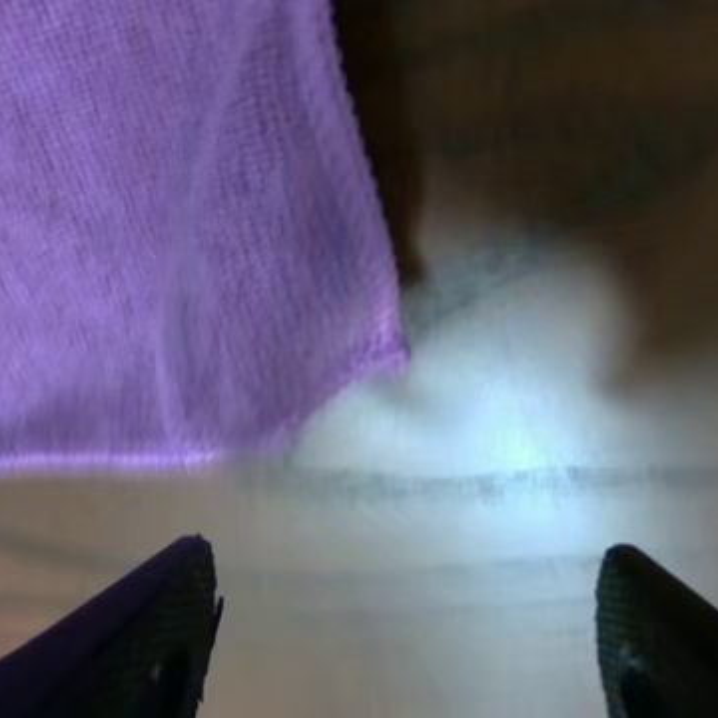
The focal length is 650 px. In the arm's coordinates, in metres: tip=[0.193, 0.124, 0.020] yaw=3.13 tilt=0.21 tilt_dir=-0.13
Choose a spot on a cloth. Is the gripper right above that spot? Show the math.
Cloth: pixel (84, 286)
Spot straight below the gripper: (442, 463)
Error right in the image: about -0.073 m
Error up in the image: about 0.031 m
Image right, in the arm's axes = (cos(yaw), sin(yaw)) = (cos(3.13), sin(3.13)) = (-1.000, 0.012)
Image up, in the arm's axes = (-sin(yaw), cos(yaw)) = (-0.012, -1.000)
Move = error right * image right + error up * image up = -0.073 * (-1.000, 0.012) + 0.031 * (-0.012, -1.000) = (0.073, -0.032) m
New position = tip + move = (0.193, 0.124) + (0.073, -0.032) = (0.266, 0.092) m
Length of the move = sqrt(0.073^2 + (-0.032)^2) = 0.080 m
Lined up (within 0.02 m)? 0.080 >= 0.02, so no
